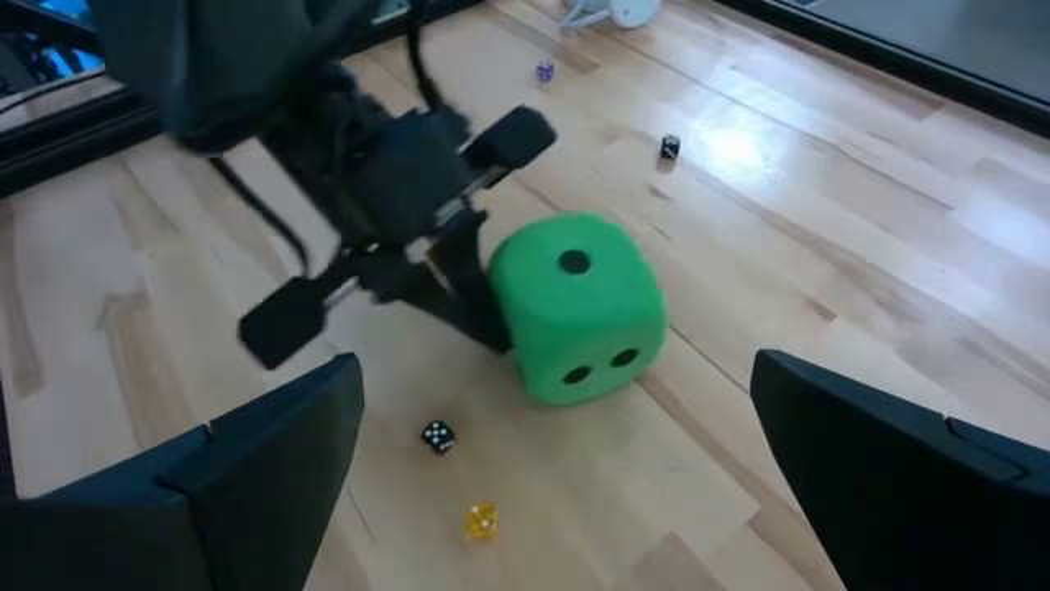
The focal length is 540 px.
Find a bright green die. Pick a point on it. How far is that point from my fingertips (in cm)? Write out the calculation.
Where the fingertips would meet: pixel (575, 383), depth ≈ 10.9 cm
Bright green die: pixel (570, 276), depth ≈ 26.9 cm
Forward = object depth - fingertip depth = 26.9 - 10.9 = 16.0 cm
Right of the fingertips ≈ 1.3 cm
Down from the fingertips ≈ -2.6 cm
Straight-line distance = √(forward² + right² + down²) = √(16.0² + 1.3² + (-2.6)²) = 16.3 cm
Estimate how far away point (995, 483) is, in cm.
5.9
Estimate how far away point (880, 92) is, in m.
0.476
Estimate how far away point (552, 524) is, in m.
0.273
